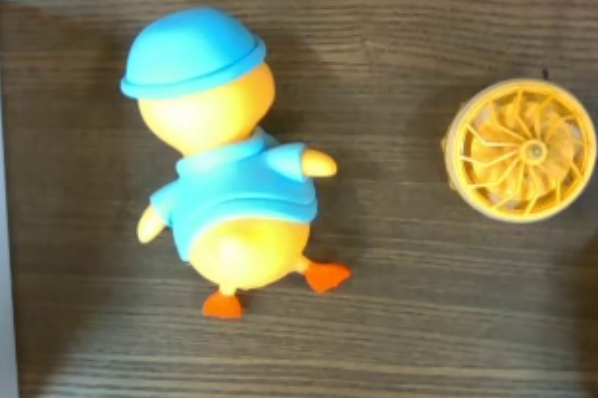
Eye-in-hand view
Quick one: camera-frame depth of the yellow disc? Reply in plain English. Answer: It's about 21.9 centimeters away.
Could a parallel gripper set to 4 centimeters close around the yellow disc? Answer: no
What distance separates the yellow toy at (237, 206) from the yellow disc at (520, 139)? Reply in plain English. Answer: Estimated: 10.2 centimeters.
